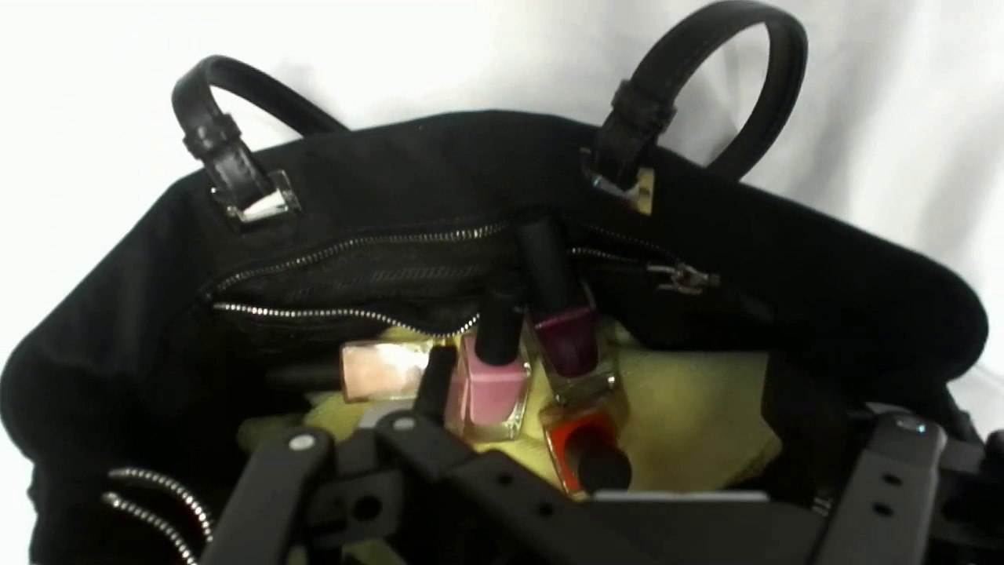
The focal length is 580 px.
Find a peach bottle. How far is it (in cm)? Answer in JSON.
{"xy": [381, 373], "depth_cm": 25.0}
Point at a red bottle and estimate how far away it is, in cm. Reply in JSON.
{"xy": [573, 433], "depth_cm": 22.0}
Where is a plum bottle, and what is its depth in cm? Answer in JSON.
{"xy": [565, 345], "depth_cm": 22.3}
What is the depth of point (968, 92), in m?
0.224
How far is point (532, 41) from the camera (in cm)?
24.7
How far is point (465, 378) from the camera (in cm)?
23.5
